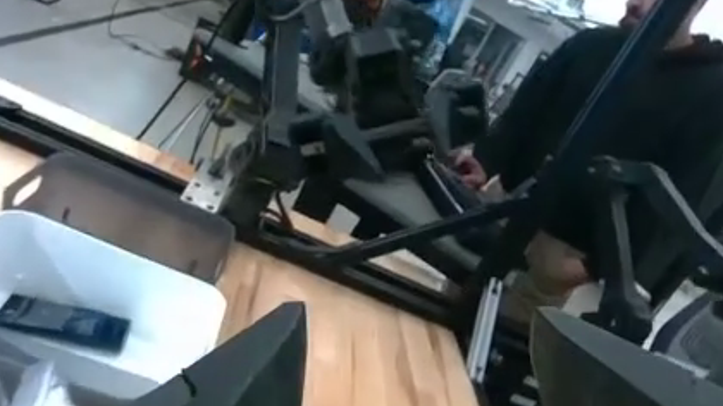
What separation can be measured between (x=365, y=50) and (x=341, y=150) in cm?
9.5

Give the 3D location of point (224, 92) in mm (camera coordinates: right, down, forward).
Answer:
(-281, -227, 1158)

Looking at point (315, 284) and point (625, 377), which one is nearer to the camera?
point (625, 377)

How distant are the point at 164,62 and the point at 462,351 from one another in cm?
372.6

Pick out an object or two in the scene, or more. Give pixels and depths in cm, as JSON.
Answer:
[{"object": "black tube", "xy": [59, 320], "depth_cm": 45.7}]

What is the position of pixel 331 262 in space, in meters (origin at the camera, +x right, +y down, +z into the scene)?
(-0.043, 0.085, 0.790)

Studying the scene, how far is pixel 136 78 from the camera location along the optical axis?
3.461 meters

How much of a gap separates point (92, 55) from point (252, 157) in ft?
10.565

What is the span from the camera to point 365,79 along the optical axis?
520 mm

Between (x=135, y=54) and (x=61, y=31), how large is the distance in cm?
46.2

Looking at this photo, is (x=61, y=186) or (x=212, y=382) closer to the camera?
(x=212, y=382)

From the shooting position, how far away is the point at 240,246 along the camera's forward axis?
0.758 m

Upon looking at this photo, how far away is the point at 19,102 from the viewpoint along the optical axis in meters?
0.800

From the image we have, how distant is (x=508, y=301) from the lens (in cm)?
91.8

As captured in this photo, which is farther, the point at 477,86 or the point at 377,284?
the point at 377,284

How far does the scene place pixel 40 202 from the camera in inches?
22.29

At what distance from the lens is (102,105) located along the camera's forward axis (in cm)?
287.3

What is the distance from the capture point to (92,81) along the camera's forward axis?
3.082 metres
